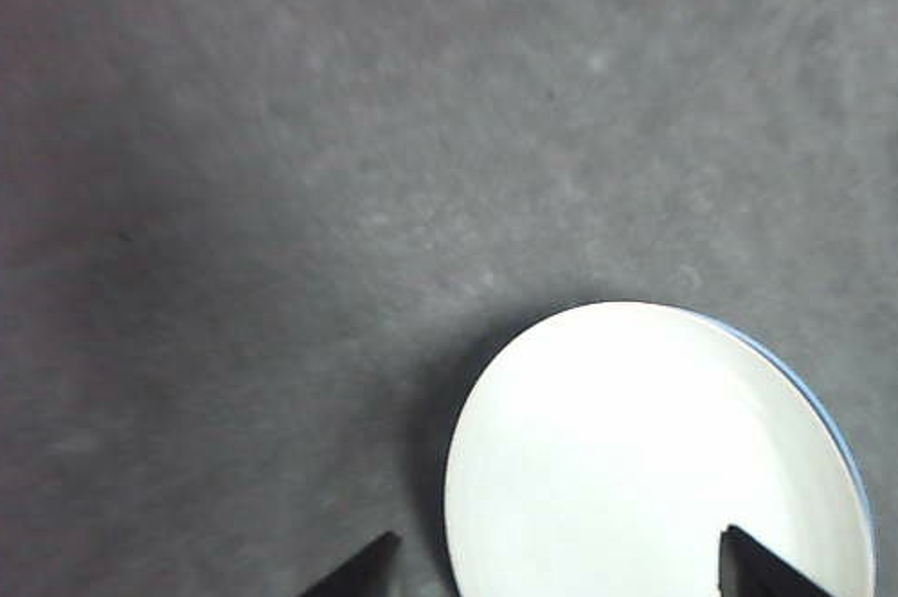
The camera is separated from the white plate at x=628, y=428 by thirty-nine centimetres.
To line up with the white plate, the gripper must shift right.
